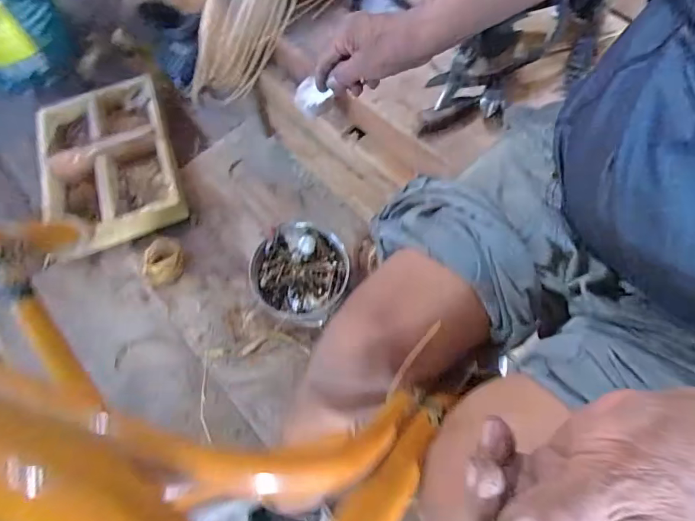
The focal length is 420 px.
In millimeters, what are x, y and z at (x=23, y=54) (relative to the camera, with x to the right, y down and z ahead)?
(-712, -454, 926)

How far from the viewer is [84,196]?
880 mm

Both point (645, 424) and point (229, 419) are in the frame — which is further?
point (229, 419)

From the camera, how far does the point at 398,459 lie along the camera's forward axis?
285 millimetres

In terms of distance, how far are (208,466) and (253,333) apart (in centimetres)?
55.9

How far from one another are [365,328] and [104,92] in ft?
2.938

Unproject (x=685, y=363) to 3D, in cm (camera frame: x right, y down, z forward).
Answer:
(22.9, 7.0, 28.5)

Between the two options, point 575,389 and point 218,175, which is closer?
point 575,389

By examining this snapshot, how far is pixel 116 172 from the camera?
0.872 metres

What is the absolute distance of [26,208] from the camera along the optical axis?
86.8 centimetres

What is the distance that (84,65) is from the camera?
1018 millimetres

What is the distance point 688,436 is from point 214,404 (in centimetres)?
68.9

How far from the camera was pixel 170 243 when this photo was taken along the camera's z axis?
31.05 inches

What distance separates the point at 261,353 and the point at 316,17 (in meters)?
0.542

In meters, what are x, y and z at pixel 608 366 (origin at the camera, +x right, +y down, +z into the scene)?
(0.182, 0.074, 0.293)

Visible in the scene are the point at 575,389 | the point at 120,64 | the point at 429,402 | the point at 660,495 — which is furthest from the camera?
the point at 120,64

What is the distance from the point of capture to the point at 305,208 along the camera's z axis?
84.9cm

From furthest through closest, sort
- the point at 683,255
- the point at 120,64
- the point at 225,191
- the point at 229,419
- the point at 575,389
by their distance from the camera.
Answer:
1. the point at 120,64
2. the point at 225,191
3. the point at 229,419
4. the point at 575,389
5. the point at 683,255

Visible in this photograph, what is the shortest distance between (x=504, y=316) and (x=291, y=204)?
571mm

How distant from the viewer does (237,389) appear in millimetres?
709

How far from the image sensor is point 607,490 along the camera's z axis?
6.90 inches

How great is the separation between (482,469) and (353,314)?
0.650 feet

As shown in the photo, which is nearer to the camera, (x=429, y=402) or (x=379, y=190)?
(x=429, y=402)
